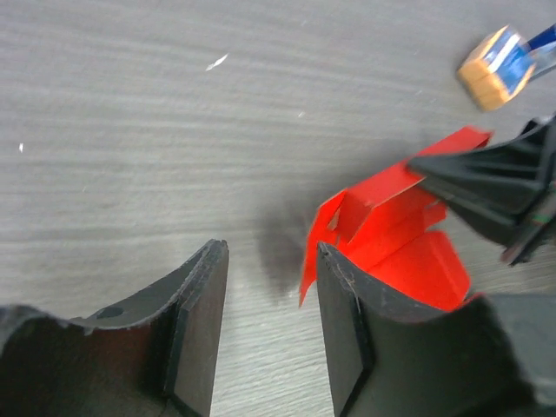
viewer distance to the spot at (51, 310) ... 200 millimeters
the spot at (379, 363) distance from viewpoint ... 62 millimeters
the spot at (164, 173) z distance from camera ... 247 millimeters
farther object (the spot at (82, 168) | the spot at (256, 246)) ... The spot at (256, 246)
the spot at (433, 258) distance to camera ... 304 millimeters
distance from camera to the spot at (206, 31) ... 291 millimeters
